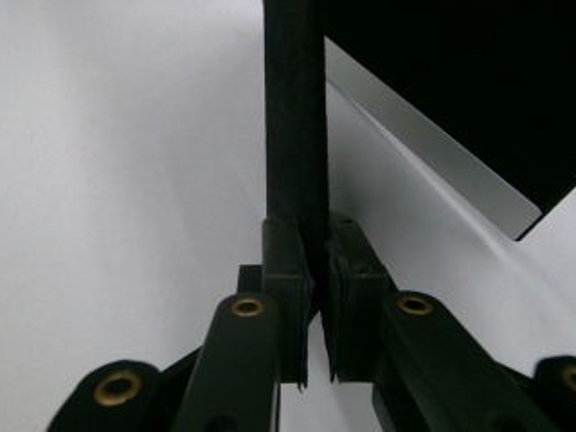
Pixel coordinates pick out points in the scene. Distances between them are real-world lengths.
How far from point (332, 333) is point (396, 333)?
19 mm

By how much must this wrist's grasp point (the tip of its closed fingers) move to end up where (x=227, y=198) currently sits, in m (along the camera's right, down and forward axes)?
(-0.030, -0.014, 0.050)

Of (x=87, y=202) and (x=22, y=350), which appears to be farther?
(x=87, y=202)

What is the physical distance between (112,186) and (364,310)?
0.128 m

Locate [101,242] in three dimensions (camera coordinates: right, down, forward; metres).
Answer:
(-0.074, 0.010, 0.153)

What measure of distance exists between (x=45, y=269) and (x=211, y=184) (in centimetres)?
7.2

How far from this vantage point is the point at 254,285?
8.6 cm

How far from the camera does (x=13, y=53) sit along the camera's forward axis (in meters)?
0.193

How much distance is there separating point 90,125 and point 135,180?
0.039 m

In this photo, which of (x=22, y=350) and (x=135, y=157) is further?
(x=135, y=157)

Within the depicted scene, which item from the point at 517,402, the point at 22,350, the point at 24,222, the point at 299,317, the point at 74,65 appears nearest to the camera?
the point at 517,402

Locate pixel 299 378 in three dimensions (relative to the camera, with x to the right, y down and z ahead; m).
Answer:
(0.002, 0.033, 0.078)

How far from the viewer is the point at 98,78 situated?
0.617 ft

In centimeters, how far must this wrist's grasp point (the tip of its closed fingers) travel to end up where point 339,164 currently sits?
6.7

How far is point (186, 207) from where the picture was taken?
0.525 ft

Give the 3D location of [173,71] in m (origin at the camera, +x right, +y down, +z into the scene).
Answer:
(-0.057, -0.072, 0.191)

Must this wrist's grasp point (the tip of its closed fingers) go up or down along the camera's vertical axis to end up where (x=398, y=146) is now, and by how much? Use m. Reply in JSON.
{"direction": "up", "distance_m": 0.037}

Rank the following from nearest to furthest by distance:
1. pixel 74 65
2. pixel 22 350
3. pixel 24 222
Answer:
1. pixel 22 350
2. pixel 24 222
3. pixel 74 65

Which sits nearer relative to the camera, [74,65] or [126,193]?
[126,193]

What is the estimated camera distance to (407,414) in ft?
0.216

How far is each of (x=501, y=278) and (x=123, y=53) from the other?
20.1 cm

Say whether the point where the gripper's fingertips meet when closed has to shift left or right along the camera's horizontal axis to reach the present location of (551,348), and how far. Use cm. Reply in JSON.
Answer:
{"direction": "right", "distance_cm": 8.8}

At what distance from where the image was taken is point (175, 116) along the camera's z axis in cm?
18.0

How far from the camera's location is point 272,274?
76mm

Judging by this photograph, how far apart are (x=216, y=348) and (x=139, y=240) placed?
4.15 inches

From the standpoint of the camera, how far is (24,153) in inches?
6.64

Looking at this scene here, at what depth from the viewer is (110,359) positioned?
0.134 metres
